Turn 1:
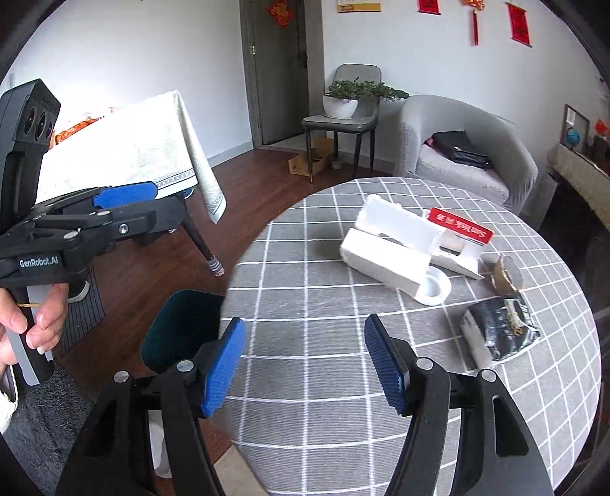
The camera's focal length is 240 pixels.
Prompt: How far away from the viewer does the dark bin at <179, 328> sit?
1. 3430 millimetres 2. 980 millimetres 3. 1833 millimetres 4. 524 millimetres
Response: 4.

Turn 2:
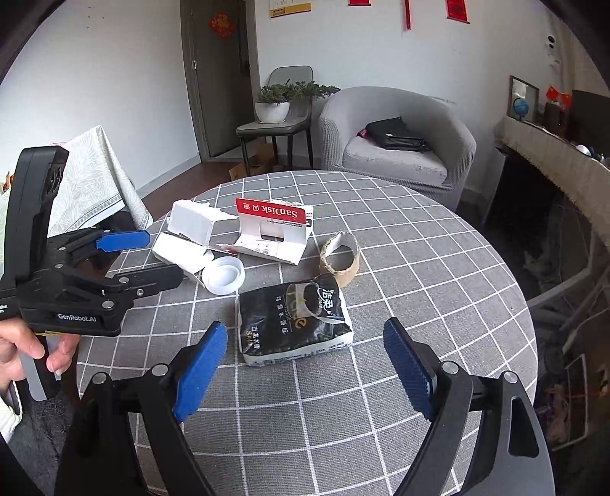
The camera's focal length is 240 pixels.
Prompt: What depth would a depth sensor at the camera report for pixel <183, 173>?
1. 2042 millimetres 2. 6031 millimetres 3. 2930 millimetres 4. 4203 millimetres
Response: 1.

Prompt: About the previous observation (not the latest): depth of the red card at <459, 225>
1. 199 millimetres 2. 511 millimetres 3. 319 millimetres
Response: 1.

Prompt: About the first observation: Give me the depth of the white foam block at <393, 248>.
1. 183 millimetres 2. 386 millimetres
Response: 1.

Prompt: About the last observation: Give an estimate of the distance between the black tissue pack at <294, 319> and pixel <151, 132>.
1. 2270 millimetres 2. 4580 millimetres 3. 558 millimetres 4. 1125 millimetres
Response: 1.

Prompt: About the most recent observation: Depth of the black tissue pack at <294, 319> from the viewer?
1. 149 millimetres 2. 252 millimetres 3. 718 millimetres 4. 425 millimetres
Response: 1.

